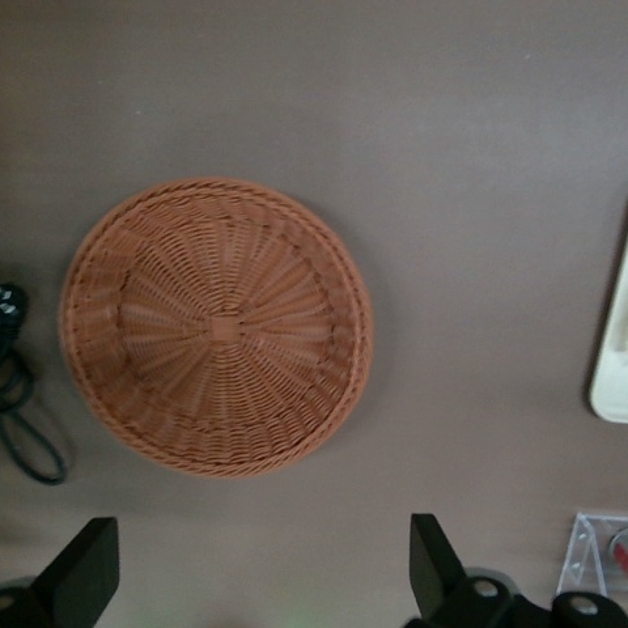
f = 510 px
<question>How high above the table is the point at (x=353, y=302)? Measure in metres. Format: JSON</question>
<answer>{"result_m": 0.046}</answer>
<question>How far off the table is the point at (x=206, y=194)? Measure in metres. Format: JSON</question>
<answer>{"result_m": 0.048}</answer>
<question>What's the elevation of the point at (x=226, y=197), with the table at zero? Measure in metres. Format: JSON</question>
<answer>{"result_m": 0.042}</answer>
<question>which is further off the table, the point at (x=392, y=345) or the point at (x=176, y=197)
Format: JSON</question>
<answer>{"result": "point at (x=176, y=197)"}</answer>
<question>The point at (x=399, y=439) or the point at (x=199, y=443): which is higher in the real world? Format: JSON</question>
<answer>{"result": "point at (x=199, y=443)"}</answer>
